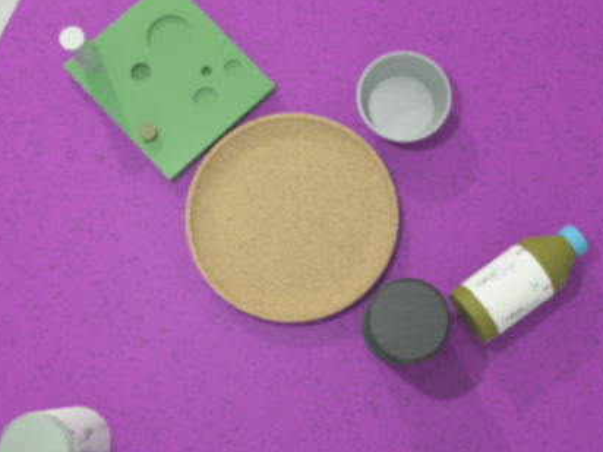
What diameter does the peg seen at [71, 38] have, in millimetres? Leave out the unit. 23
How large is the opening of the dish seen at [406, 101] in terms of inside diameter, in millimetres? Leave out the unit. 87
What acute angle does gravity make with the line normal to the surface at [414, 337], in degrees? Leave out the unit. 0
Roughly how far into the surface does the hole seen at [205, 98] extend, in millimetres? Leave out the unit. 5
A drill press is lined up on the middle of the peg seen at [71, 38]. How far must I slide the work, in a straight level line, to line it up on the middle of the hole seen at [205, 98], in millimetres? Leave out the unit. 123
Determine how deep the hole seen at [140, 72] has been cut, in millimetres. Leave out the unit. 9
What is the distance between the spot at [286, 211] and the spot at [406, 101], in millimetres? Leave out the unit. 168
